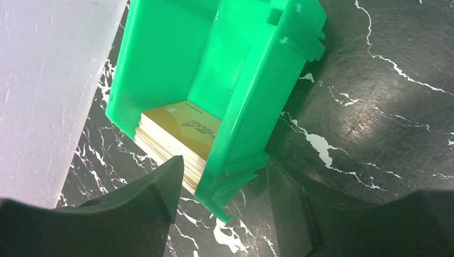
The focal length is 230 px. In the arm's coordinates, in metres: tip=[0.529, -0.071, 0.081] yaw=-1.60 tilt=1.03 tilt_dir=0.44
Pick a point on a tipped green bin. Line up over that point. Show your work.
Tipped green bin: at (251, 80)
Spot straight below the gripper: (215, 158)
Offset right in the picture ≈ 0.036 m
Offset up in the picture ≈ 0.043 m
Picture right, in the arm's axes = (cos(yaw), sin(yaw)) = (cos(-1.60), sin(-1.60)) = (-0.029, -1.000)
Picture up, in the arm's axes = (-sin(yaw), cos(yaw)) = (1.000, -0.029)
Move = offset right × picture right + offset up × picture up = 0.036 × (-0.029, -1.000) + 0.043 × (1.000, -0.029) = (0.042, -0.037) m
New position = tip + move = (0.529, -0.071) + (0.042, -0.037) = (0.571, -0.108) m
Length of the move = √(0.042² + (-0.037)²) = 0.056 m
Lined up before moving (within 0.02 m)? 0.056 ≥ 0.02, so no
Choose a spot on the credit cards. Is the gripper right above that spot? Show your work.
Credit cards: at (177, 134)
Spot straight below the gripper: (215, 158)
Offset right in the picture ≈ -0.047 m
Offset up in the picture ≈ 0.015 m
Picture right, in the arm's axes = (cos(yaw), sin(yaw)) = (cos(-1.60), sin(-1.60)) = (-0.029, -1.000)
Picture up, in the arm's axes = (-sin(yaw), cos(yaw)) = (1.000, -0.029)
Move = offset right × picture right + offset up × picture up = -0.047 × (-0.029, -1.000) + 0.015 × (1.000, -0.029) = (0.016, 0.047) m
New position = tip + move = (0.529, -0.071) + (0.016, 0.047) = (0.545, -0.024) m
Length of the move = √(0.016² + 0.047²) = 0.050 m
Lined up (within 0.02 m)? 0.050 ≥ 0.02, so no
